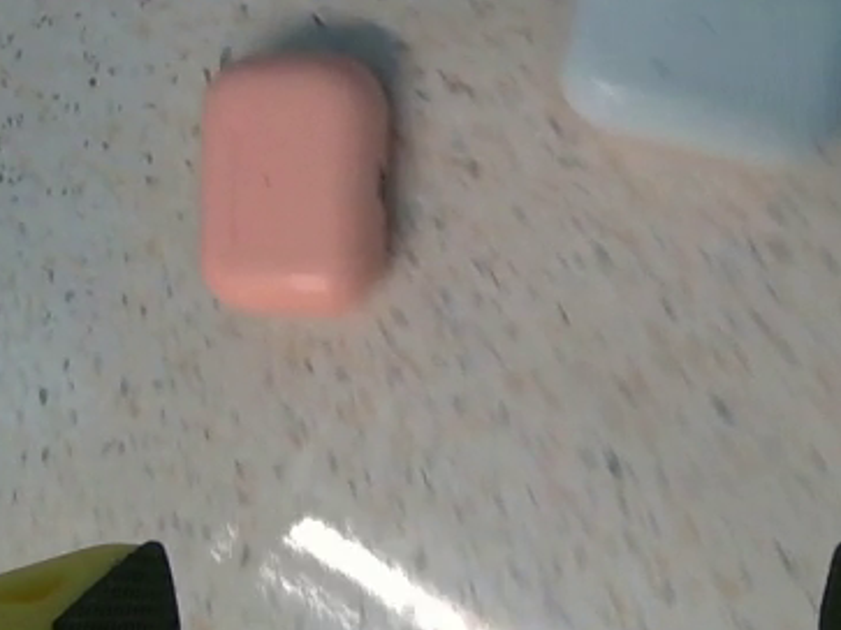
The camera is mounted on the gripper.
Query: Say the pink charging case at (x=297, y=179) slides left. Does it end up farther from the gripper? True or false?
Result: True.
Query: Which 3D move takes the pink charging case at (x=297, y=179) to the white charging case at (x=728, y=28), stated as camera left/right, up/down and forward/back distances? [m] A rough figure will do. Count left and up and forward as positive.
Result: [-0.09, 0.03, -0.03]
